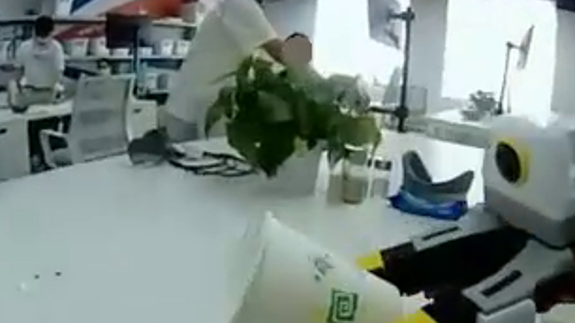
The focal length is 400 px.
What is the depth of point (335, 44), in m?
5.641
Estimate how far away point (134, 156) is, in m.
1.102
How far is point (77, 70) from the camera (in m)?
4.604
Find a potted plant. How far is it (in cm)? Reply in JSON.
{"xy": [286, 119], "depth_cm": 79.5}
